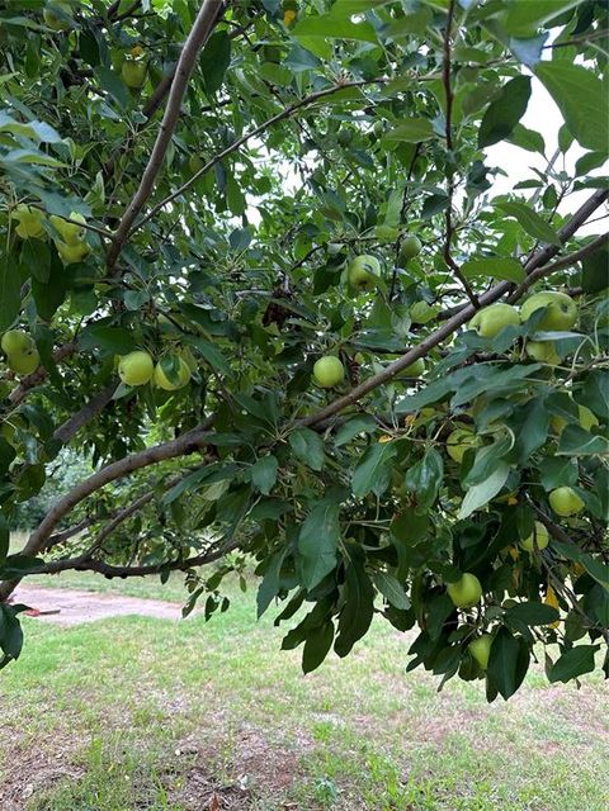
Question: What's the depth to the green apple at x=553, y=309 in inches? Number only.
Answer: 41.3

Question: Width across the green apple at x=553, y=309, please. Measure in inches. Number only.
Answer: 2.2

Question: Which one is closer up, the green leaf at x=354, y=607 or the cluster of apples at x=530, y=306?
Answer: cluster of apples

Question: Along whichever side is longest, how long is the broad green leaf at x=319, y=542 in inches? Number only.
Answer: 4.1

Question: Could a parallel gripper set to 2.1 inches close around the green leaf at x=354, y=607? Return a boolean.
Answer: true

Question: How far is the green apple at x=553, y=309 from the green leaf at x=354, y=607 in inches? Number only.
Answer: 17.1

